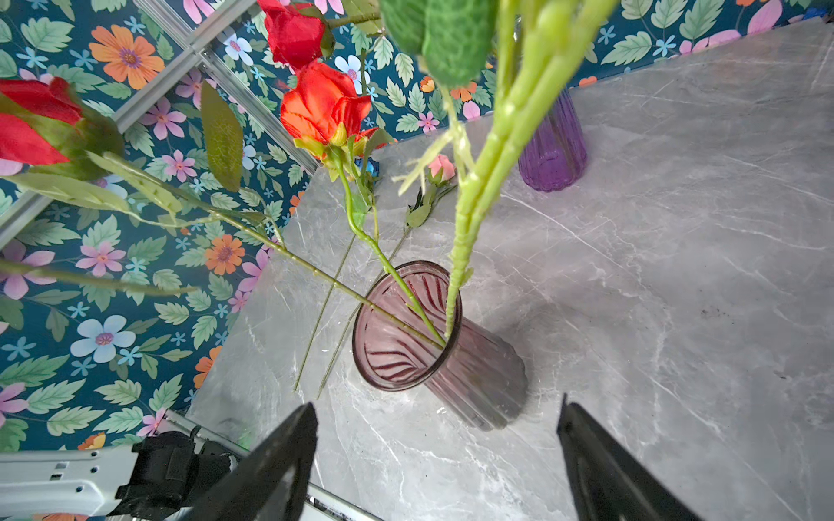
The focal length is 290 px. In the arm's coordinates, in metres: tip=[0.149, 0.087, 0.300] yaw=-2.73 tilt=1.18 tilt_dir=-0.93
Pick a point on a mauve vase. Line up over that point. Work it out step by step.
Mauve vase: pixel (473, 375)
Spot straight below the gripper: (568, 466)
Gap right in the picture ≈ -0.045 m
Gap up in the picture ≈ 0.059 m
Picture right, in the arm's axes = (cos(yaw), sin(yaw)) = (cos(-2.73), sin(-2.73)) = (-0.916, -0.400)
Picture up, in the arm's axes = (-sin(yaw), cos(yaw)) = (0.400, -0.916)
Move = gap right × picture right + gap up × picture up = -0.045 × (-0.916, -0.400) + 0.059 × (0.400, -0.916) = (0.065, -0.036) m
Target = tip + move = (0.149, 0.087) + (0.065, -0.036) = (0.214, 0.051) m
Distance to move = √(0.065² + (-0.036)²) = 0.074 m
Lined up to begin with (within 0.02 m)? 0.074 ≥ 0.02, so no
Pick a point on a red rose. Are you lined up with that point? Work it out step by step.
Red rose: pixel (296, 31)
Spot straight below the gripper: (568, 466)
Gap right in the picture ≈ -0.102 m
Gap up in the picture ≈ 0.284 m
Picture right, in the arm's axes = (cos(yaw), sin(yaw)) = (cos(-2.73), sin(-2.73)) = (-0.916, -0.400)
Picture up, in the arm's axes = (-sin(yaw), cos(yaw)) = (0.400, -0.916)
Move = gap right × picture right + gap up × picture up = -0.102 × (-0.916, -0.400) + 0.284 × (0.400, -0.916) = (0.207, -0.219) m
Target = tip + move = (0.149, 0.087) + (0.207, -0.219) = (0.356, -0.132) m
Distance to move = √(0.207² + (-0.219)²) = 0.301 m
Lined up (within 0.02 m)? 0.301 ≥ 0.02, so no
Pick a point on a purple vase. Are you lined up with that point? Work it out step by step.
Purple vase: pixel (554, 156)
Spot straight below the gripper: (568, 466)
Gap right in the picture ≈ 0.084 m (measured parallel to the ground, though from here the point appears left of the landing spot)
Gap up in the picture ≈ 0.352 m
Picture right, in the arm's axes = (cos(yaw), sin(yaw)) = (cos(-2.73), sin(-2.73)) = (-0.916, -0.400)
Picture up, in the arm's axes = (-sin(yaw), cos(yaw)) = (0.400, -0.916)
Move = gap right × picture right + gap up × picture up = 0.084 × (-0.916, -0.400) + 0.352 × (0.400, -0.916) = (0.064, -0.356) m
Target = tip + move = (0.149, 0.087) + (0.064, -0.356) = (0.213, -0.269) m
Distance to move = √(0.064² + (-0.356)²) = 0.362 m
Lined up (within 0.02 m)? 0.362 ≥ 0.02, so no
